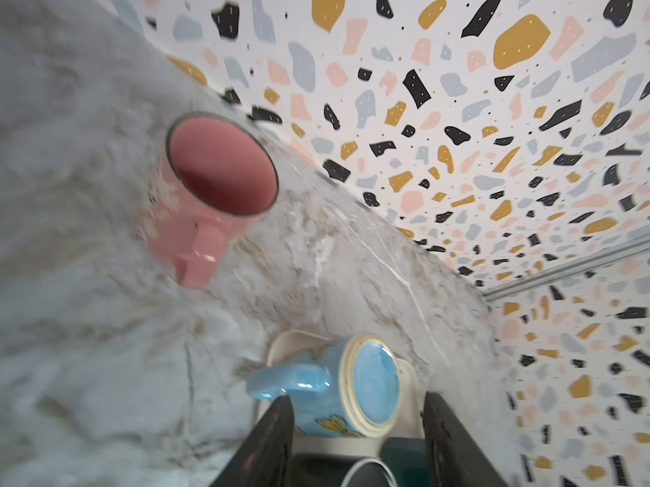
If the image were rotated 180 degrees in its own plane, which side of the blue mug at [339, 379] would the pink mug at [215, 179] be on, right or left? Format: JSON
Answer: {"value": "right"}
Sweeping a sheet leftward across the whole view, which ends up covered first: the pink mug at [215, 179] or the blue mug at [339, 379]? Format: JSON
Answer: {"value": "the blue mug"}
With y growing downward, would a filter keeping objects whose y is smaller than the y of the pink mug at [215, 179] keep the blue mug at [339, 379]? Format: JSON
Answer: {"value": "no"}
